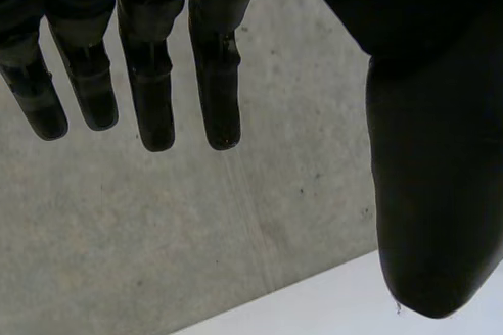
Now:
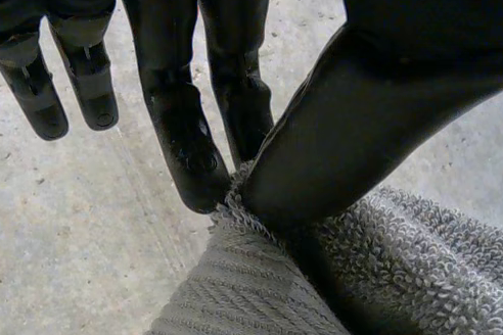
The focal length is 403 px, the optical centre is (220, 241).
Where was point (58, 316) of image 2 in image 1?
[104, 165]
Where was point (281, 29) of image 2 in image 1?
out of view
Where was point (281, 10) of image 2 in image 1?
out of view
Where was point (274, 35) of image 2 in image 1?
out of view
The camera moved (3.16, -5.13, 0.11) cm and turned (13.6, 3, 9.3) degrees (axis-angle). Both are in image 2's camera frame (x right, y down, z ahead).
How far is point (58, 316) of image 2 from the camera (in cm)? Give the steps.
Match in image 1: (104, 165)
Lens distortion: small
With the camera's turn undone = (104, 165) rotated by (-13.6, -3, -9.3) degrees = (79, 282)
Disparity in y = 282 − 316 = -34 px
Pixels from centre = 282 − 241 = 41 px
Depth = (focal length × move down − pixels from centre × move ahead) ÷ disparity = (403 × (-5.13) − 41 × 0.11) ÷ (-34) = (-2067.39 − 4.51) ÷ (-34) = -2071.9 ÷ (-34) = 60.9 cm
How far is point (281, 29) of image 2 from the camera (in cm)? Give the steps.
Match in image 1: out of view, so can't triangulate
Estimated depth ≈ 78.4 cm
